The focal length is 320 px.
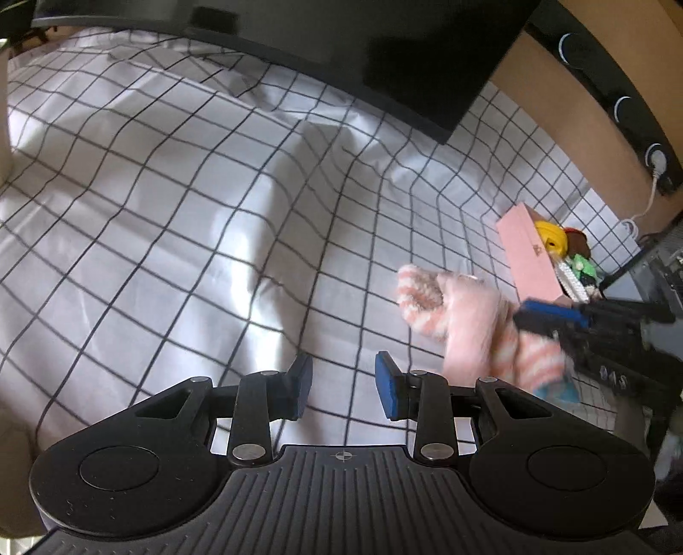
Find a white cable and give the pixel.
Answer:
(654,186)

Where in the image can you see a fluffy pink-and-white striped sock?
(465, 316)

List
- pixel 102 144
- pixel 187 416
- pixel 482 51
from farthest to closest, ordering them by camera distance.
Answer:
1. pixel 482 51
2. pixel 102 144
3. pixel 187 416

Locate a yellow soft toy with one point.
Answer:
[553,237]

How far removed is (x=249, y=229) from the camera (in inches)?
8.81

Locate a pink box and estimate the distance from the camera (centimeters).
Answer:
(534, 252), 39.3 centimeters

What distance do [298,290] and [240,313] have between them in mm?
51

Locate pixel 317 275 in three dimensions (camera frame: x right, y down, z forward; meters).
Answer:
(-0.022, -0.008, 0.265)

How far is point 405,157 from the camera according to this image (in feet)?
1.333

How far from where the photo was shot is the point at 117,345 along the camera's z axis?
16.1 cm

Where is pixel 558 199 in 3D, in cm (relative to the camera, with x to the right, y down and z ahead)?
(39.3, -15.7, 47.6)

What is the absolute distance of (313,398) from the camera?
207 mm

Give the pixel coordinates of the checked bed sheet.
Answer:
(171, 192)

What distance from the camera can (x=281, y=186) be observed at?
9.83 inches

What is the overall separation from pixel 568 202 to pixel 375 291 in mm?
469

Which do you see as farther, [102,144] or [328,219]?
[328,219]

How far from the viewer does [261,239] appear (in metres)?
0.226

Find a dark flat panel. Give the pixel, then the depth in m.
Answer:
(342, 51), 0.283 m

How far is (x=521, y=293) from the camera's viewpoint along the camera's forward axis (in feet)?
1.295

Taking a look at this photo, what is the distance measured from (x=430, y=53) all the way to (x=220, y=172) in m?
0.254

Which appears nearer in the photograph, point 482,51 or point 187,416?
point 187,416

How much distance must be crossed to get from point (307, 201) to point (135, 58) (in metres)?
0.276

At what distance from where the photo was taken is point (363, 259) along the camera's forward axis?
299 millimetres
